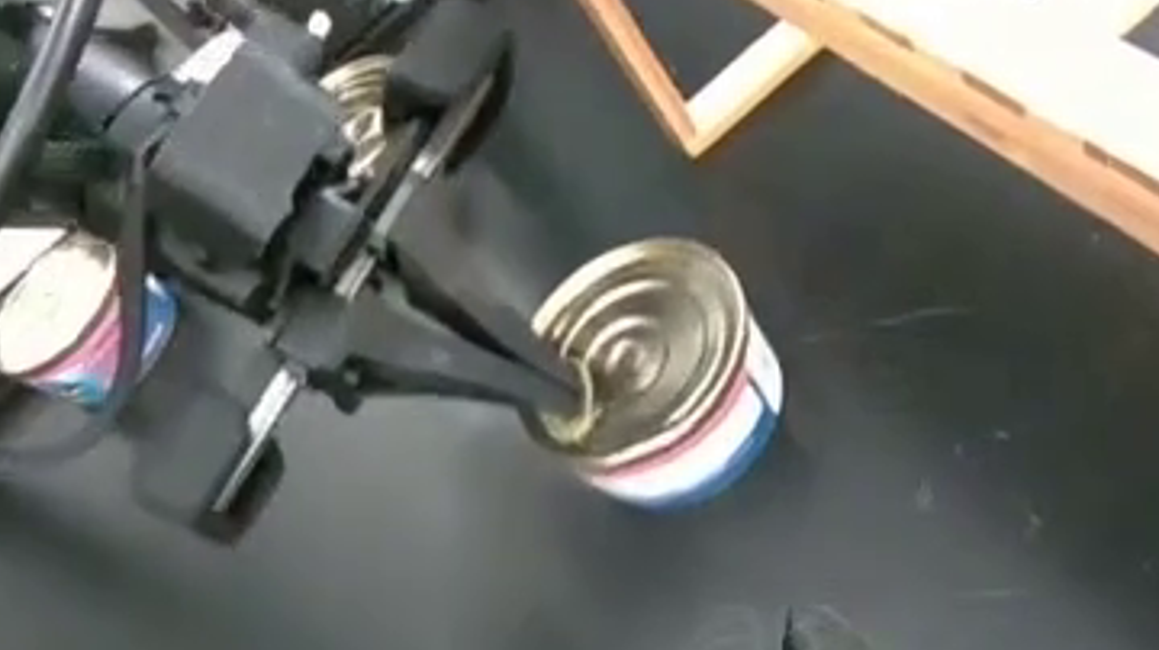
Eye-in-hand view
- Tell me how wide the can @ 642,316 is.
- 6.6 centimeters
